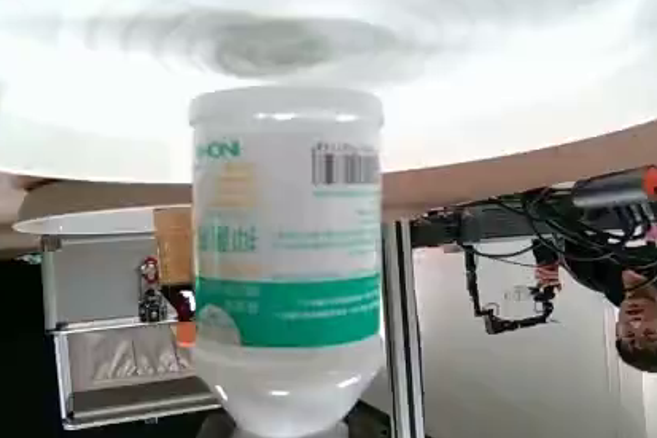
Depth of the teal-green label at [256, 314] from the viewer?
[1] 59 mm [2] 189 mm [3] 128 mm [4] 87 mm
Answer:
[3]
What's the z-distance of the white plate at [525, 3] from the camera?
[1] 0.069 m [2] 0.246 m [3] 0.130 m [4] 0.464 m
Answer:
[3]
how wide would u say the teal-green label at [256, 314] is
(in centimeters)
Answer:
1.3 cm.
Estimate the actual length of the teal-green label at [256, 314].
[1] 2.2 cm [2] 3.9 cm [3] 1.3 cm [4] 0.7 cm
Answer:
[2]
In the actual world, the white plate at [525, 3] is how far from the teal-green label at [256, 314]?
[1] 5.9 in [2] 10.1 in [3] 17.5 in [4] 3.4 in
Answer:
[4]
